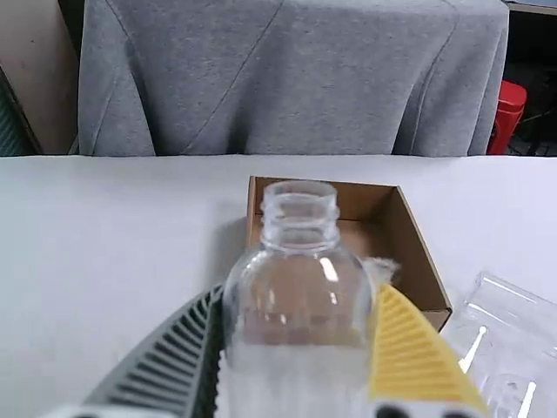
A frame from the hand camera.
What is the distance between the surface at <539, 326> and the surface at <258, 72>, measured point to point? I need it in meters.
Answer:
0.365 m.
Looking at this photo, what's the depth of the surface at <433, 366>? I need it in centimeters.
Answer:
8.5 cm.
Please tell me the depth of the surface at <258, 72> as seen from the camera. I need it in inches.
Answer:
17.4 in.
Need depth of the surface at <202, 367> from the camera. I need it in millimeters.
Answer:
88 mm.
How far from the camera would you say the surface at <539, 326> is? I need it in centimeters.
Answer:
32.6 cm.
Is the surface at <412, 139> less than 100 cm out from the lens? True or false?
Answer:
True.
